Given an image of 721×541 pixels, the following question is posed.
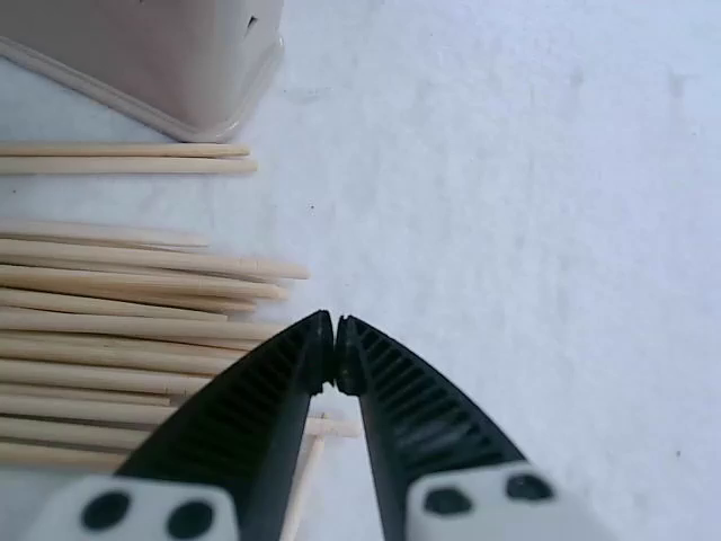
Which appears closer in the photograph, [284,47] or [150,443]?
[150,443]

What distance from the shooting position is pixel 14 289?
161mm

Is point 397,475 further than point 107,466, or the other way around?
point 107,466

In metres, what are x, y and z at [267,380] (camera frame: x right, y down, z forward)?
(-0.022, 0.023, 0.107)

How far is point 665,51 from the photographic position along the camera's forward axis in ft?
0.914

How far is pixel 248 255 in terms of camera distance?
179mm

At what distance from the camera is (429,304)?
188mm

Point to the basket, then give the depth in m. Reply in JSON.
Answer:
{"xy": [170, 62], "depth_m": 0.161}

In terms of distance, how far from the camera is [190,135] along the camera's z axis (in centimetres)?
18.7

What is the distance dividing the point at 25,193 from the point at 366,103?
13.0 cm

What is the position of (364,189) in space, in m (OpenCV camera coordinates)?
(-0.003, -0.032, 0.199)

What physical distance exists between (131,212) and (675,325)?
21.6 centimetres

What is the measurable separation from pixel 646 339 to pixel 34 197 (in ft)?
0.761

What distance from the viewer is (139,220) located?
0.577 feet

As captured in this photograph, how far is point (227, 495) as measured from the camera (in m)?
0.076

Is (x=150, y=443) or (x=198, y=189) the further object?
(x=198, y=189)

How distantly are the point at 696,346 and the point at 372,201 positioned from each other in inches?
5.76

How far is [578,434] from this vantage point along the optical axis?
0.601 ft

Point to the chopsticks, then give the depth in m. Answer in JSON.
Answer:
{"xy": [125, 327], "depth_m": 0.159}
